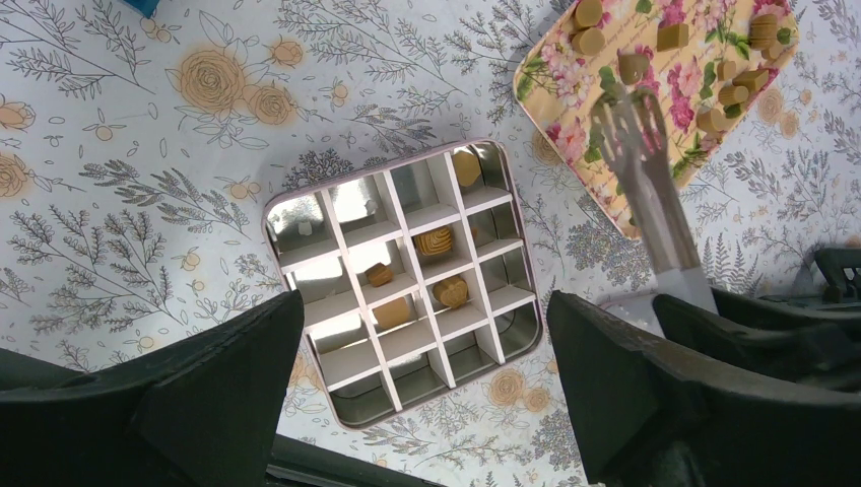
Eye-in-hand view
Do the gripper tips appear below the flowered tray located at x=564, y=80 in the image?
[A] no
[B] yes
[B]
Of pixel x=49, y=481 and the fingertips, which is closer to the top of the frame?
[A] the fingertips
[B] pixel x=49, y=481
[A]
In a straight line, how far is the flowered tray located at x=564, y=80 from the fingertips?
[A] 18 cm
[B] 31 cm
[B]
